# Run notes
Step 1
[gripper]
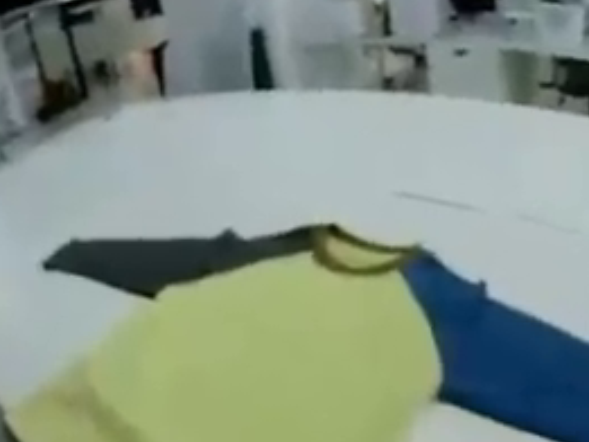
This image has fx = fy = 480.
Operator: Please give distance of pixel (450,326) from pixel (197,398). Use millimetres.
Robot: The distance is about 243 mm.
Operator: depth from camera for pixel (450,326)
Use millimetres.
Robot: Estimated at 425 mm.
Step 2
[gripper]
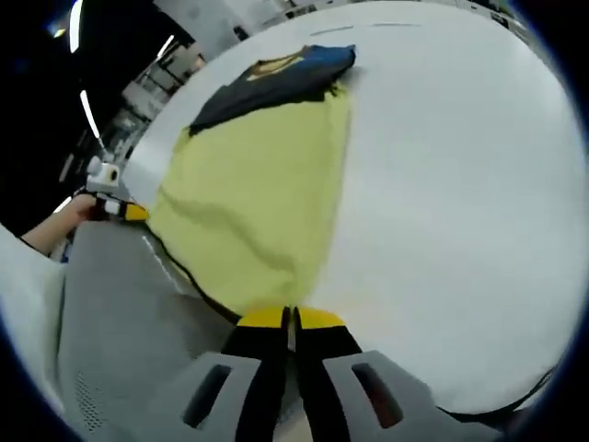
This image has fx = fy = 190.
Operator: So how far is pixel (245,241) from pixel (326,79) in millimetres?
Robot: 195 mm or so.
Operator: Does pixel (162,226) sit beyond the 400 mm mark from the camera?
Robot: no
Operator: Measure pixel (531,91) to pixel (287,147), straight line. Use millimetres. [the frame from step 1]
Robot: 2613 mm
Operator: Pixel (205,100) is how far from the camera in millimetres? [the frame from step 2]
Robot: 449 mm from the camera.
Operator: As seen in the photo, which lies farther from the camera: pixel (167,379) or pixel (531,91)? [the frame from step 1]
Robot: Pixel (531,91) is the farther one.
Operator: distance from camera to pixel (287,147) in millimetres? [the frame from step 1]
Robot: The depth is 986 mm.
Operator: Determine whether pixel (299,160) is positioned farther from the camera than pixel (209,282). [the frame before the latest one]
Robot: yes
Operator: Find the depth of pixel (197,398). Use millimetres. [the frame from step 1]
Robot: Its depth is about 397 mm.
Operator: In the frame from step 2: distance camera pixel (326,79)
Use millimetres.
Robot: Its depth is about 175 mm.
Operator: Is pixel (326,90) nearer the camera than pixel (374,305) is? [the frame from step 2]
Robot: no
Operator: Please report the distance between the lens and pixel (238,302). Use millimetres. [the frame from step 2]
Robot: 139 mm, roughly.
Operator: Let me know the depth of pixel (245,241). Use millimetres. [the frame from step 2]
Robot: Depth: 158 mm.
